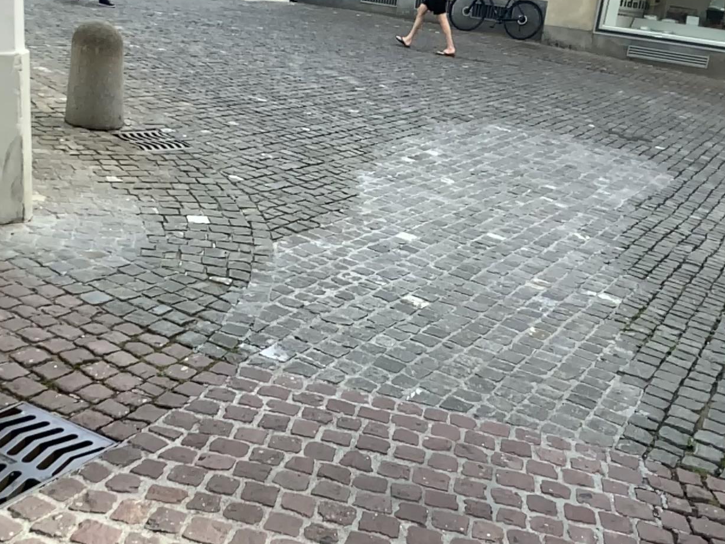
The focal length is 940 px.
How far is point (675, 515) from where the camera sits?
2840 millimetres

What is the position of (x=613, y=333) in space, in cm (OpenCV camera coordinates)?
(113, 28, 433)

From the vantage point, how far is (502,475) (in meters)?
2.86

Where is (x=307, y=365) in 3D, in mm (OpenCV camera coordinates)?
(-200, 339, 3412)

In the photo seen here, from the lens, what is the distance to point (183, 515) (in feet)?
7.72

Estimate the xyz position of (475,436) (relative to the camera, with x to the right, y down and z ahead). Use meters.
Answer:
(0.37, 0.53, 3.08)

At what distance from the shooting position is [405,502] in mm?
2610

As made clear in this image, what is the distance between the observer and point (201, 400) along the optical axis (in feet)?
9.81

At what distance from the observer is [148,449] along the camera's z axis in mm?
2635

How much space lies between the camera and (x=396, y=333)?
3847mm

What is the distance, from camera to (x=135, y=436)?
2.70 m

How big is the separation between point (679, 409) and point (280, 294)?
5.42 ft

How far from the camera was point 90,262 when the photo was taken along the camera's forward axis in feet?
12.9
